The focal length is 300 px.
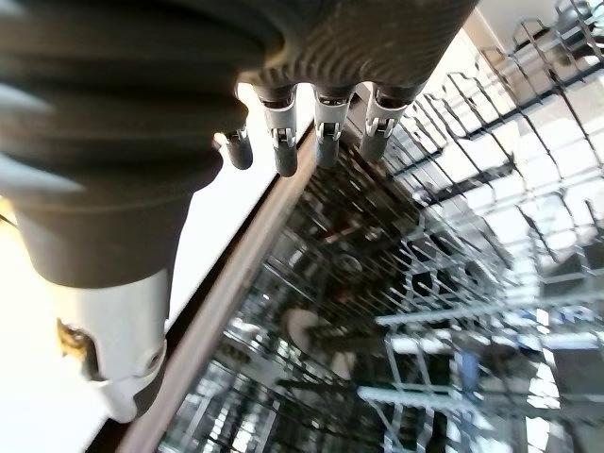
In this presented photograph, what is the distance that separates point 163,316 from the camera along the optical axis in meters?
0.074

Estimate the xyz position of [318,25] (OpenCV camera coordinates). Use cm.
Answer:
(0.6, -4.4, 6.1)

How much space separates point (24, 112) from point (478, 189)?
0.421 metres

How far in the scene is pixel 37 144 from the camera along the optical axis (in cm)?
4.2

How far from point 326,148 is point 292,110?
0.108 ft

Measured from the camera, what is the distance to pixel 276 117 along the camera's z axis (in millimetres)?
142

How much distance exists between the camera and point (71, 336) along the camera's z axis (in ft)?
0.198

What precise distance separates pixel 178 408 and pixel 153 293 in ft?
0.354

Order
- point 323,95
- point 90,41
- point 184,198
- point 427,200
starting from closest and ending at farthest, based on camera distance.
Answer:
point 90,41
point 184,198
point 323,95
point 427,200

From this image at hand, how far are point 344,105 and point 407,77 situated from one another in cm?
6.4

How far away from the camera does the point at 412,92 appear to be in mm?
108

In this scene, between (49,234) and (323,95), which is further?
(323,95)

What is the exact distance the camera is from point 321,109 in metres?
0.147

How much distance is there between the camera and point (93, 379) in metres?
0.069

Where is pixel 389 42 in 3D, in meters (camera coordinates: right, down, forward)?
(0.024, -0.046, 0.070)

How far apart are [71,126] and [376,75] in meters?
0.075

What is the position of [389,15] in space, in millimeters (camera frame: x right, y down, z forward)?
(21, -47, 63)

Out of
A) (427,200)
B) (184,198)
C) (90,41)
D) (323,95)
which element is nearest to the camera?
(90,41)

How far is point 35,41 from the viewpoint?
3.5 centimetres

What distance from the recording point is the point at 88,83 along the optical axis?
0.039m

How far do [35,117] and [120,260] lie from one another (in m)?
0.025

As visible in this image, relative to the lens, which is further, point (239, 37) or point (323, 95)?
point (323, 95)

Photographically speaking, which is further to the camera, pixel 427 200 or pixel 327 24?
pixel 427 200
